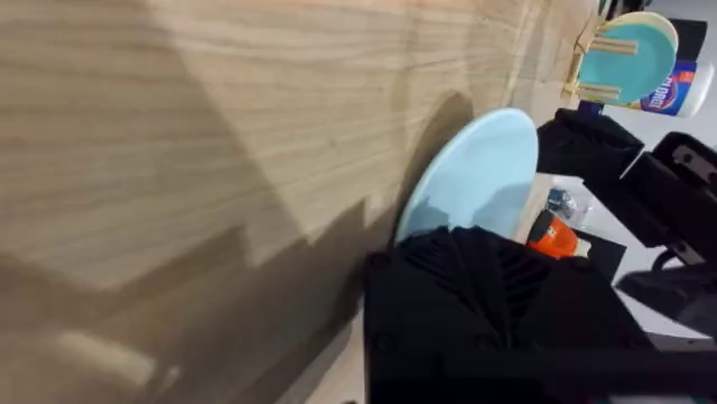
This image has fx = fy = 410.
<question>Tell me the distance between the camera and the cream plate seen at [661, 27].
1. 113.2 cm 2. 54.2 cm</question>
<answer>2. 54.2 cm</answer>
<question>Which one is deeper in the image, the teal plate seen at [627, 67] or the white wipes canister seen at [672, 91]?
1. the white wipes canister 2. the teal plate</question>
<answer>1. the white wipes canister</answer>
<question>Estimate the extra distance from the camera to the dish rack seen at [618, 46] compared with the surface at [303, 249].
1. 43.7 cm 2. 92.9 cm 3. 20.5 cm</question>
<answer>1. 43.7 cm</answer>
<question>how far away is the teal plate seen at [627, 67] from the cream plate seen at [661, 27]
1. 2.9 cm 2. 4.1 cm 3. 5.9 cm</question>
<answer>3. 5.9 cm</answer>
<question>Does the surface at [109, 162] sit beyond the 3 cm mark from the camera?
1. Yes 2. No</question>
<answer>1. Yes</answer>
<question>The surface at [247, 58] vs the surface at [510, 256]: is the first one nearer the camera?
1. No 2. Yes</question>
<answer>2. Yes</answer>
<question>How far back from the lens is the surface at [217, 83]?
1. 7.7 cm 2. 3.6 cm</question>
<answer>1. 7.7 cm</answer>
